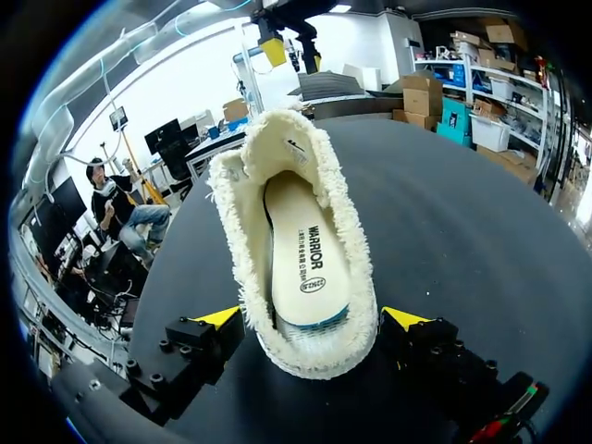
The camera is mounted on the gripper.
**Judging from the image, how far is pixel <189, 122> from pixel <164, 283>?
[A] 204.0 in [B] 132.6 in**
[B]

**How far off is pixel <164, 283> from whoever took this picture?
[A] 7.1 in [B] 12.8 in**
[A]

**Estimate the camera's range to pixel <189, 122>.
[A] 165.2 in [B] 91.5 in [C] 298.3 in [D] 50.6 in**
[B]

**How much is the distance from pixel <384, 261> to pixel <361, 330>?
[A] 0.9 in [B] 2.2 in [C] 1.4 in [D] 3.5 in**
[D]

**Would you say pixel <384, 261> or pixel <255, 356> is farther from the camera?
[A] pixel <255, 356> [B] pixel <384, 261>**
[B]

